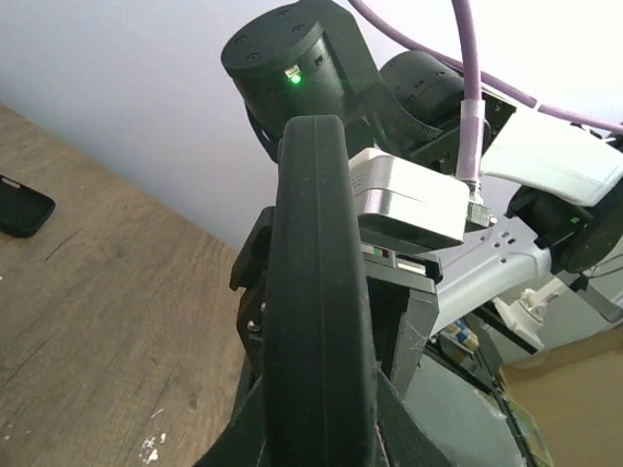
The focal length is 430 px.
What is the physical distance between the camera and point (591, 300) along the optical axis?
772 mm

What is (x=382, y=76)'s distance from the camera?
286 mm

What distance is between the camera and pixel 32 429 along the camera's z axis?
0.332 m

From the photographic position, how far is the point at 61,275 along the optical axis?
459 millimetres

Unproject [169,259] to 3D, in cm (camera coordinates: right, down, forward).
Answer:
(-19.5, 3.6, 59.2)

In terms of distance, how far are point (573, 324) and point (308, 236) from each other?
370.2cm

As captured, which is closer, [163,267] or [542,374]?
[163,267]

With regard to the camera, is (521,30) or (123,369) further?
(521,30)

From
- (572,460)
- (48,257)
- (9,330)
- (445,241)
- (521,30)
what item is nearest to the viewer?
(445,241)

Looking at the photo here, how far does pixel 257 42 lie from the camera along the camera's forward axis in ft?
0.736

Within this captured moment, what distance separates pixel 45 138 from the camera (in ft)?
2.042

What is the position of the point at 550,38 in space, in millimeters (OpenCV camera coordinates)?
(352, -288, 618)

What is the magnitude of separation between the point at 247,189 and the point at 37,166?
0.303m

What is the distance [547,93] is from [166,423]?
27.19 inches

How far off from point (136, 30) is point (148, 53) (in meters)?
0.034

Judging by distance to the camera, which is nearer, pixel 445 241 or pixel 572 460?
pixel 445 241

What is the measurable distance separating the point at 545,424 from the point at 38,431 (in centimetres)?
337.6

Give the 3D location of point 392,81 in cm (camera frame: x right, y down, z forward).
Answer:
(5.3, -10.0, 27.9)

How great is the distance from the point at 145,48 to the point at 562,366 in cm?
362.1

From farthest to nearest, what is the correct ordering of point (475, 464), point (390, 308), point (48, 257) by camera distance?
point (475, 464) → point (48, 257) → point (390, 308)

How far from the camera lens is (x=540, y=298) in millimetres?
1361

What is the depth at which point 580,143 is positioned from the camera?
338 millimetres

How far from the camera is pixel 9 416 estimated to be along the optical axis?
329 mm
